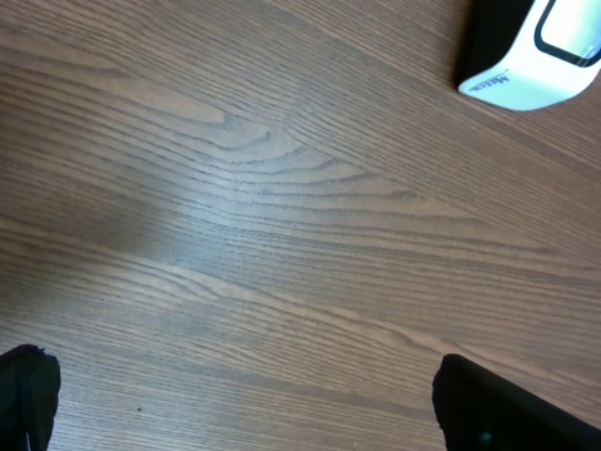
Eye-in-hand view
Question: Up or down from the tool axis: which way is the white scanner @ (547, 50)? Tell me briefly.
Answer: Go up.

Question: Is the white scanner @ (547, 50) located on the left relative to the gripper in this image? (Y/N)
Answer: N.

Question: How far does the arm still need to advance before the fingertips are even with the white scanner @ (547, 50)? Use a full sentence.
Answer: The remaining forward travel before the fingers are even with the white scanner @ (547, 50) is 10.2 in.

